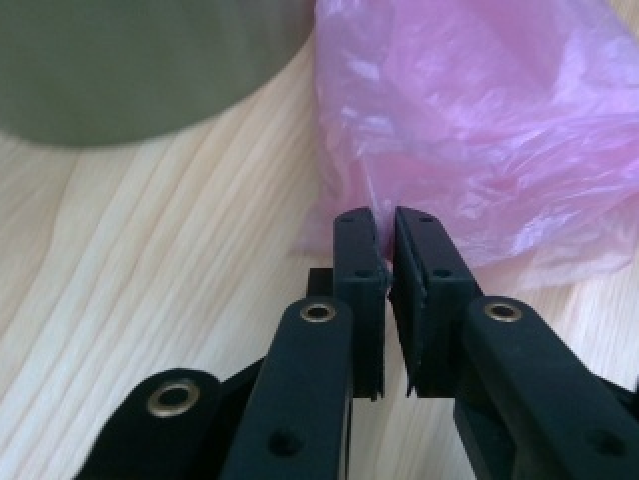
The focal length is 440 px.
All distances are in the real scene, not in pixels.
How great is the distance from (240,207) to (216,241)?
14mm

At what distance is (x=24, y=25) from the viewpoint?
0.394 feet

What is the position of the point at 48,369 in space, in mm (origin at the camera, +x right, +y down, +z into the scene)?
(-78, 37, 130)

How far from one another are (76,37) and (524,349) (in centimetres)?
13.7

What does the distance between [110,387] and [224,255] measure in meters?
0.05

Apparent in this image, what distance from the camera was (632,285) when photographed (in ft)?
0.39

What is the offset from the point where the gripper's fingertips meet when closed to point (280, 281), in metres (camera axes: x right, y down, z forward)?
(-0.029, 0.005, 0.021)

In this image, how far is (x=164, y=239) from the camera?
145mm

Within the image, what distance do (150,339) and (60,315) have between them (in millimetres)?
31

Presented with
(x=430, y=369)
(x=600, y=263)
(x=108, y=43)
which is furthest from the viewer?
(x=108, y=43)

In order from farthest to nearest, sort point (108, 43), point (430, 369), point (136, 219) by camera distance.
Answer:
point (136, 219)
point (108, 43)
point (430, 369)

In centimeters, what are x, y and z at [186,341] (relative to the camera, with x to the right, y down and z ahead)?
(-3.8, 2.9, 12.8)

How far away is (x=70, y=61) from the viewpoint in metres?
0.13

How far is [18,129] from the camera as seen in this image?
6.44 inches

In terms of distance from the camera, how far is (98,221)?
15.1 centimetres

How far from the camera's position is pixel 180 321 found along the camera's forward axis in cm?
13.1

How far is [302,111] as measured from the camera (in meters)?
0.16

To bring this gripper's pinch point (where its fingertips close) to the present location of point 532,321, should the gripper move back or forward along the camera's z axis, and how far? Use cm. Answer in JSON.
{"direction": "back", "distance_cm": 4.4}

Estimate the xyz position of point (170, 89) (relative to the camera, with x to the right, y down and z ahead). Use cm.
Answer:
(-5.0, -5.1, 14.9)

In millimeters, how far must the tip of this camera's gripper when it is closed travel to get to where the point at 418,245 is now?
26

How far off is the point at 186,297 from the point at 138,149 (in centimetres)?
6.4

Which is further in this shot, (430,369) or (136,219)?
(136,219)

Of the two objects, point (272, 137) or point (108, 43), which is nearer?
point (108, 43)

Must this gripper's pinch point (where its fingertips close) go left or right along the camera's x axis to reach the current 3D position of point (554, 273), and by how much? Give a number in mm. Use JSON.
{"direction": "right", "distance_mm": 42}

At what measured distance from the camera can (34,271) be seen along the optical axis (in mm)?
145
